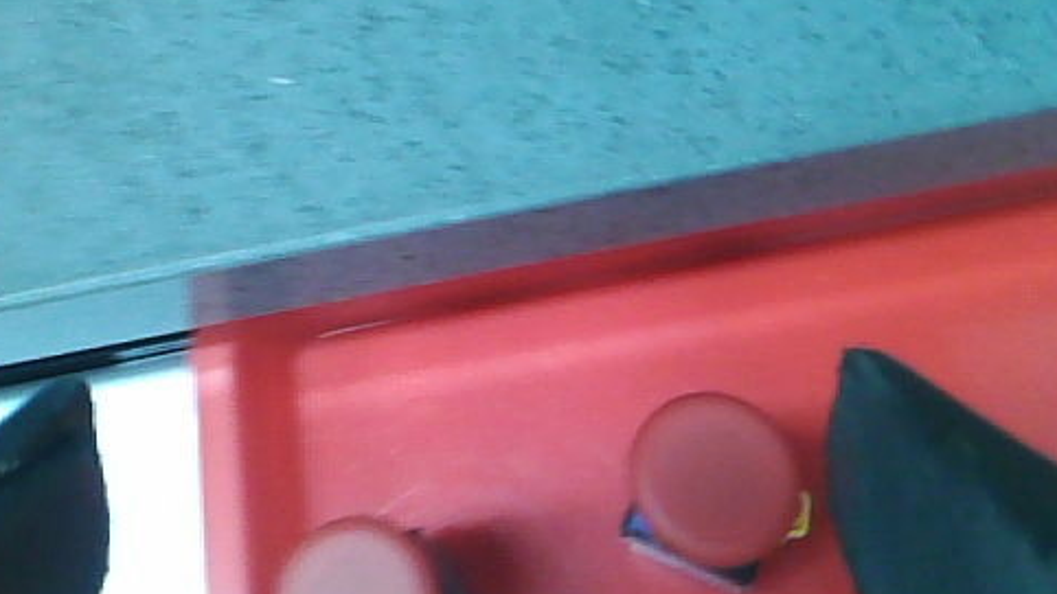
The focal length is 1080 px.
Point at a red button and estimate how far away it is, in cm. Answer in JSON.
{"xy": [715, 485], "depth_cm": 23.6}
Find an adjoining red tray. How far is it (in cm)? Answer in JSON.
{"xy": [468, 410], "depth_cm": 32.8}
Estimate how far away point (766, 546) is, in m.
0.229
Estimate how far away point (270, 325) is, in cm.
31.6
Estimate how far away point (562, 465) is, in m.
0.318
